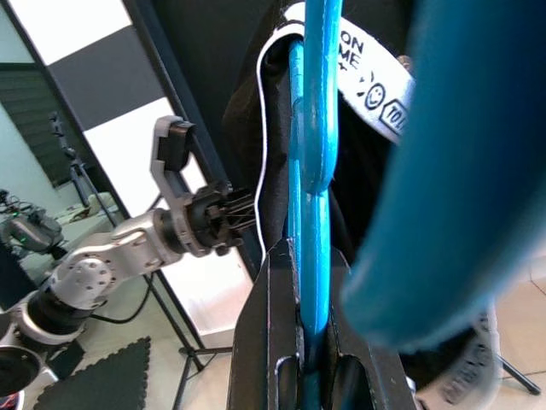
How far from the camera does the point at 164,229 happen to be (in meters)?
0.335

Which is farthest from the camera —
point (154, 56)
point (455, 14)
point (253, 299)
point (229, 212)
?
point (154, 56)

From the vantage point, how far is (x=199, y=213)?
32.9 cm

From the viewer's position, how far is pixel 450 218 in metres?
0.055

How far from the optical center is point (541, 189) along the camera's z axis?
0.187 feet

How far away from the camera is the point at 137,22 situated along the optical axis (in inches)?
36.11

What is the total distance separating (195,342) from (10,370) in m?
0.999

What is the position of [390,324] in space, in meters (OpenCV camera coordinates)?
(0.022, 0.023, 0.063)

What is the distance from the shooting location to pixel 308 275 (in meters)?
0.069

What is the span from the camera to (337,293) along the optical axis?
7.4cm

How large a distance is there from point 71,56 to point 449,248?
1.184 meters

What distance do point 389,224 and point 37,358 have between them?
416 mm

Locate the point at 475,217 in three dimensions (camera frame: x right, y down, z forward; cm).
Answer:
(3.2, 0.3, 5.5)

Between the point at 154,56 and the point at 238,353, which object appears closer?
the point at 238,353

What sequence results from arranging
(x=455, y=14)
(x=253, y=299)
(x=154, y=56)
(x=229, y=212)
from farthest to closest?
(x=154, y=56), (x=229, y=212), (x=253, y=299), (x=455, y=14)

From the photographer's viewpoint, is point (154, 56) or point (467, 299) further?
point (154, 56)

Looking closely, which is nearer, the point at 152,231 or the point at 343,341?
the point at 343,341

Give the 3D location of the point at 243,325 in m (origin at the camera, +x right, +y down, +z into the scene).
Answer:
(-0.006, 0.027, 0.073)

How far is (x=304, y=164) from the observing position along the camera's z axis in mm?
66

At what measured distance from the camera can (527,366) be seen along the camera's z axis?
0.915 m

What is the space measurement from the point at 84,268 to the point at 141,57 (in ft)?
2.665

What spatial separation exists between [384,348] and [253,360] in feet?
0.084
